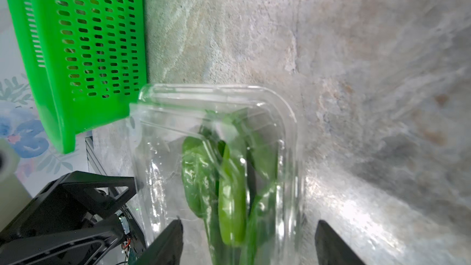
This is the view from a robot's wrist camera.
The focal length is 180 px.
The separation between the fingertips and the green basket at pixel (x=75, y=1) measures 9.3 inches.
